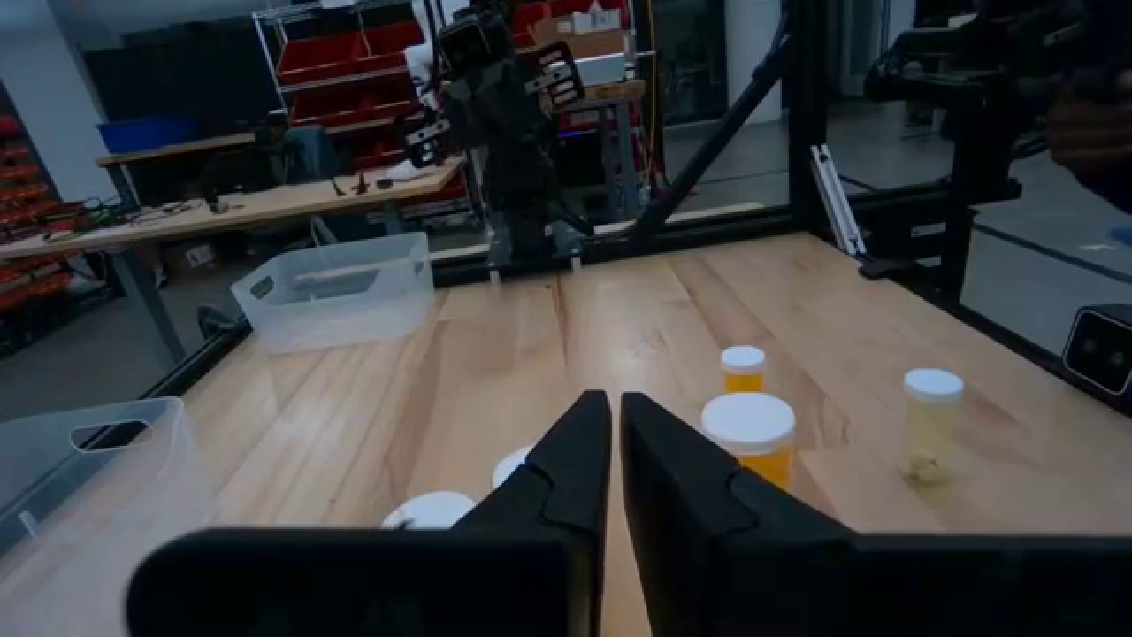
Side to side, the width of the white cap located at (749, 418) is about 4 centimeters.
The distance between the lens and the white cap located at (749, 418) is 29 centimeters.
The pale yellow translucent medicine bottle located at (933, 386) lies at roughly 30 centimeters from the camera.
